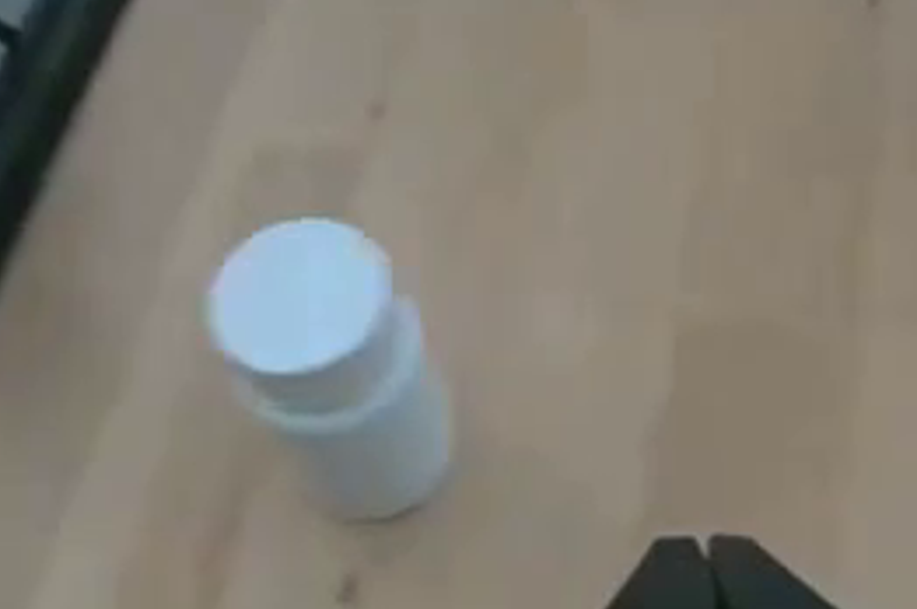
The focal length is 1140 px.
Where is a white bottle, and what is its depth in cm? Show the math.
Location: (313, 327)
Edge pixels: (254, 408), (422, 329)
Apparent span = √((422 - 254)² + (408 - 329)²) = 186 px
Physical span ≈ 3.7 cm
Depth = focal length · physical span / apparent span = 1140 · 3.7 / 186 = 22.7 cm
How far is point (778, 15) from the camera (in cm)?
33.4
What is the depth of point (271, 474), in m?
0.277
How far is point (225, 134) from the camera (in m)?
0.328
